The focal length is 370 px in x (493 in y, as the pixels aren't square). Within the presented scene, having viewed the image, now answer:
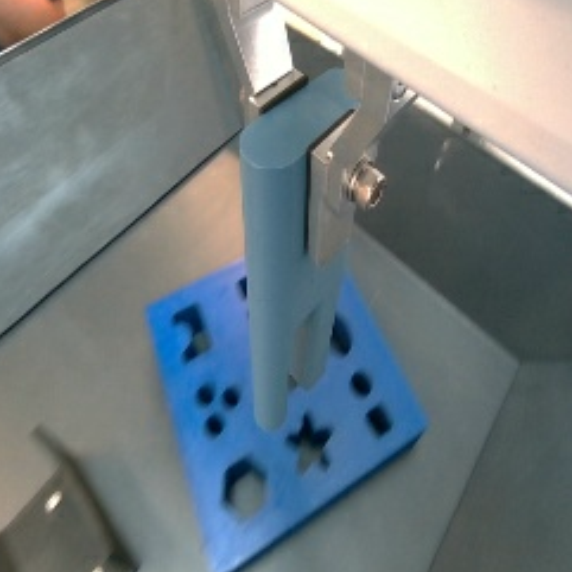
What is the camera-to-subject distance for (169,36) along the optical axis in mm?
564

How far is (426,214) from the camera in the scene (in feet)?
1.530

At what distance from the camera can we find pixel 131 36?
535mm

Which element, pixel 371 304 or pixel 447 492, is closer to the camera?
pixel 447 492

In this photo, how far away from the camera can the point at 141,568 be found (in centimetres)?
35.5

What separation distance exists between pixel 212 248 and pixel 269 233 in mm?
403

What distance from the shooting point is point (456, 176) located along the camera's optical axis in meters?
0.426

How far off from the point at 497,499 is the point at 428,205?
256 mm

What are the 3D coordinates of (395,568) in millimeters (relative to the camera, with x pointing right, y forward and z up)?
(107, 358, -207)

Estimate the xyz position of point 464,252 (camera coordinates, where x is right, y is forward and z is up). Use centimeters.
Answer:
(21.7, 45.1, 3.0)

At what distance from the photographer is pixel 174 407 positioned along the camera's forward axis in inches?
14.70

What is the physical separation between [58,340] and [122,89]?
0.278 meters

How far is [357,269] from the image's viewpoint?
51.0cm

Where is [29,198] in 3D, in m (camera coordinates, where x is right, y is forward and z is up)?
(-0.329, 0.470, 0.085)

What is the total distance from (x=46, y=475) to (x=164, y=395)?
0.441 ft

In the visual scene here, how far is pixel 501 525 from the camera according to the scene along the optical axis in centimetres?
34.0

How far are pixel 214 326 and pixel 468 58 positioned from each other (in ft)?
1.215

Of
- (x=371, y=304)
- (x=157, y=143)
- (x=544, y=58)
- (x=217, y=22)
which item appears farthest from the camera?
(x=217, y=22)

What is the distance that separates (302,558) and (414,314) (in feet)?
0.851

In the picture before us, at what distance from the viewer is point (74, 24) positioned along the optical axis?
496 millimetres

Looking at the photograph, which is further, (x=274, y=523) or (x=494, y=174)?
(x=494, y=174)

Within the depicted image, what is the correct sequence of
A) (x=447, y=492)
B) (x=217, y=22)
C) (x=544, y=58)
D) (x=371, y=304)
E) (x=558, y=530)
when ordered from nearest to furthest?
(x=544, y=58) < (x=558, y=530) < (x=447, y=492) < (x=371, y=304) < (x=217, y=22)
